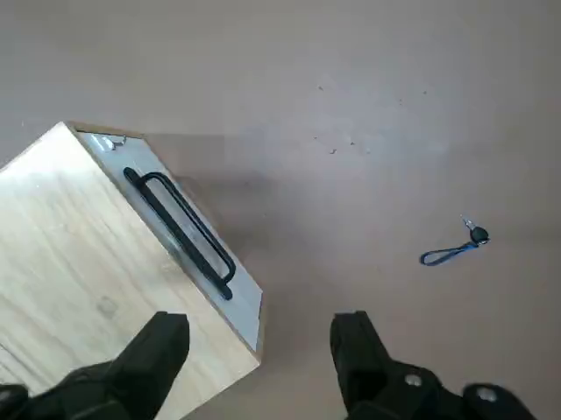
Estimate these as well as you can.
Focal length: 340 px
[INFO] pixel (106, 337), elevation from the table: 21 cm
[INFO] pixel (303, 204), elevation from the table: 0 cm
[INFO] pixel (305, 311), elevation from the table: 0 cm
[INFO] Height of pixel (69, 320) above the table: 21 cm
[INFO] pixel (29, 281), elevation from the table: 21 cm
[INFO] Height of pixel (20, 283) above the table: 21 cm
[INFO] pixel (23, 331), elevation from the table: 21 cm
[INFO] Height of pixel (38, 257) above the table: 21 cm
